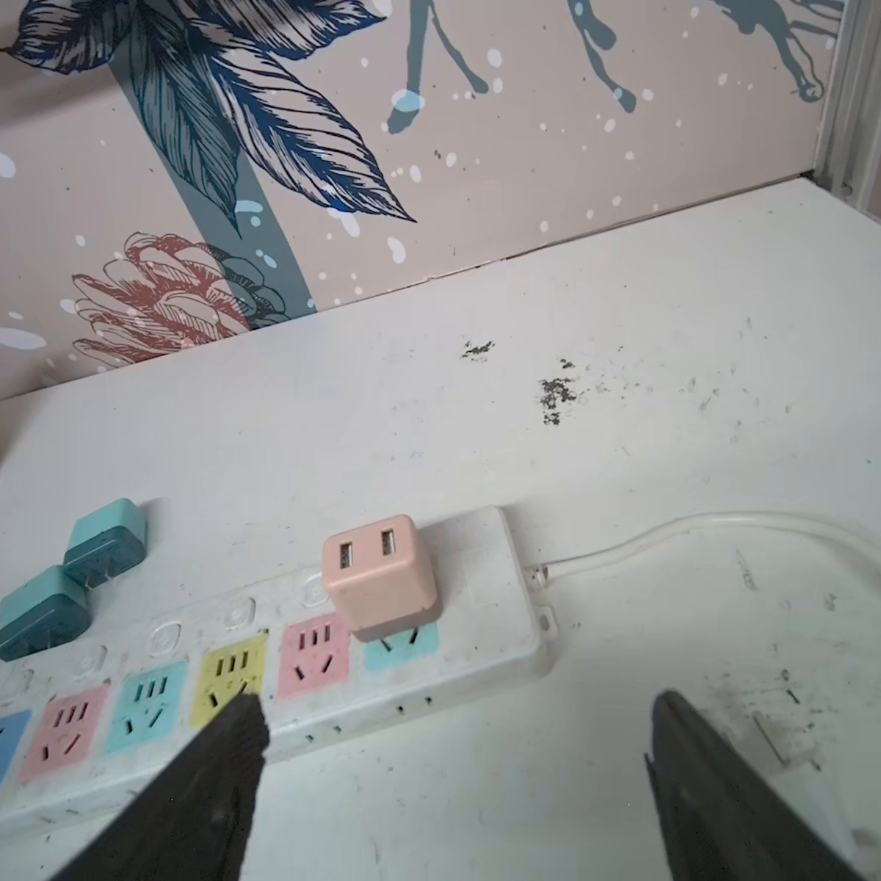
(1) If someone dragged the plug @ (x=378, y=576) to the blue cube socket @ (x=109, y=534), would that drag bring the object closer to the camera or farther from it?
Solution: farther
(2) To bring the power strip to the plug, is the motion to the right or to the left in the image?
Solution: right
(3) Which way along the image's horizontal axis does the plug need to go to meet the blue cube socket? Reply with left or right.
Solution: left
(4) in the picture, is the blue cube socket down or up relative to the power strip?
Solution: up
